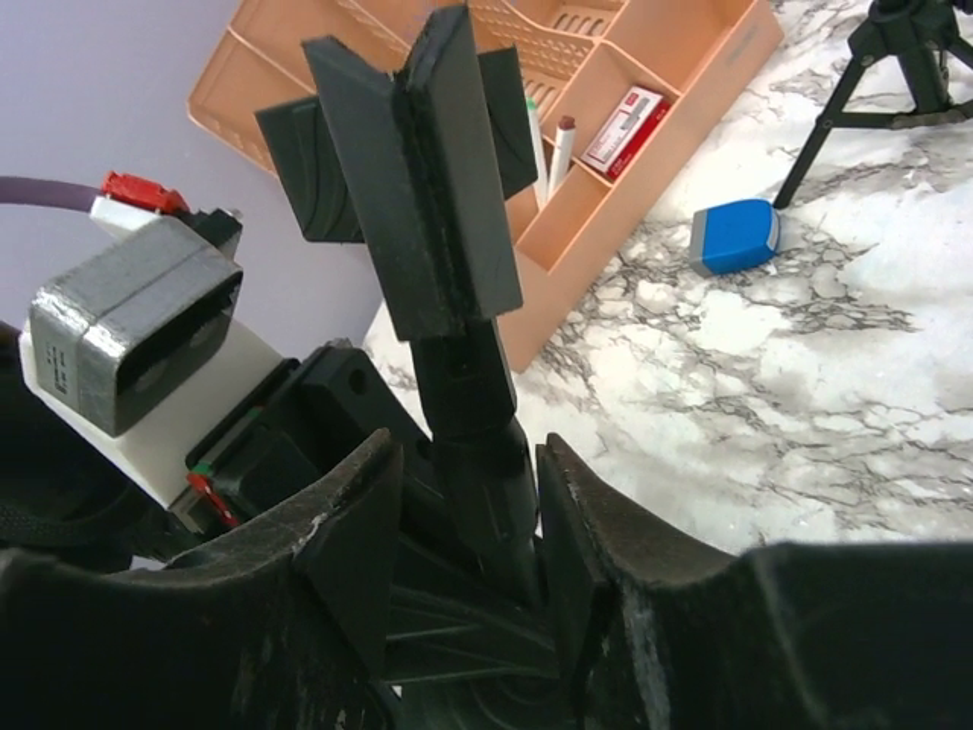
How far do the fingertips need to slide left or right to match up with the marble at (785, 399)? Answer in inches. 6.9 in right
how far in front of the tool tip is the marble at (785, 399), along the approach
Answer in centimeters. 12.4 cm
